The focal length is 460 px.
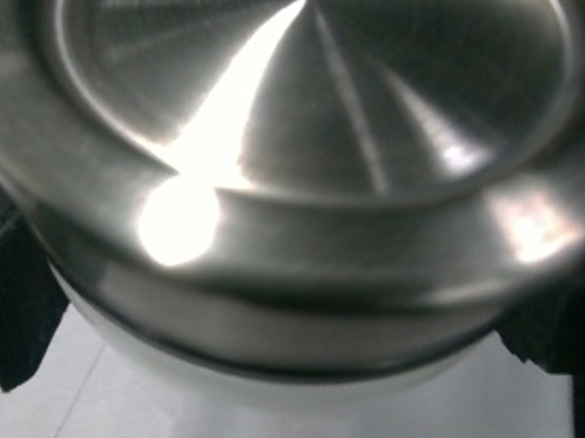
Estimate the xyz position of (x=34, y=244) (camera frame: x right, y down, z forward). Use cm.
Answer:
(-4.7, 0.5, 7.7)

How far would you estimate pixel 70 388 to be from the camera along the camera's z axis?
183mm

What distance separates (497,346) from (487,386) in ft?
0.067

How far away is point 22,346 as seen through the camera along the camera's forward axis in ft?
0.247

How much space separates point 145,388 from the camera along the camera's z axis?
0.616 feet

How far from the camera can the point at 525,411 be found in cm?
21.0

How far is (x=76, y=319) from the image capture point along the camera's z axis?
19.8cm

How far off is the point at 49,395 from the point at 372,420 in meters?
0.137

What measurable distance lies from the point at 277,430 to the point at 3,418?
4.46 inches

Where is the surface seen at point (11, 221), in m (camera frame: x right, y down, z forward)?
(-0.048, 0.000, 0.072)

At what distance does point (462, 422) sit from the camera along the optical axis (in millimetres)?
203

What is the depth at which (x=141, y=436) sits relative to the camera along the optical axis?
178mm

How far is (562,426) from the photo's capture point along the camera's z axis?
0.209 m

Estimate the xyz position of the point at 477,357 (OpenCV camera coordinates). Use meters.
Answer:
(0.083, 0.063, 0.219)

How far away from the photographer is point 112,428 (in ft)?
0.584
